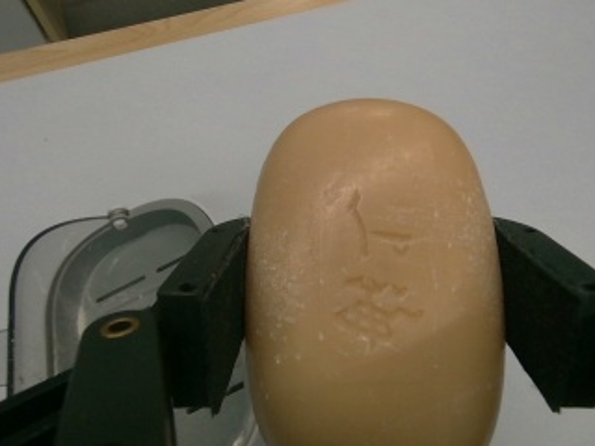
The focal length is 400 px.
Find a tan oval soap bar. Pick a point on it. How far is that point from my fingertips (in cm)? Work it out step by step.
Where the fingertips would meet: pixel (362, 246), depth: about 11.2 cm
Tan oval soap bar: pixel (376, 300), depth: about 7.2 cm
Forward = object depth - fingertip depth = 7.2 - 11.2 = -4.0 cm
Right of the fingertips: about -0.1 cm
Down from the fingertips: about 0.7 cm
Straight-line distance = sqrt(forward^2 + right^2 + down^2) = sqrt((-4.0)^2 + (-0.1)^2 + 0.7^2) = 4.1 cm
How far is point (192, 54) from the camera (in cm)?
33.3
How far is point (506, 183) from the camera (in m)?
0.26
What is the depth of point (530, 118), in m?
0.30
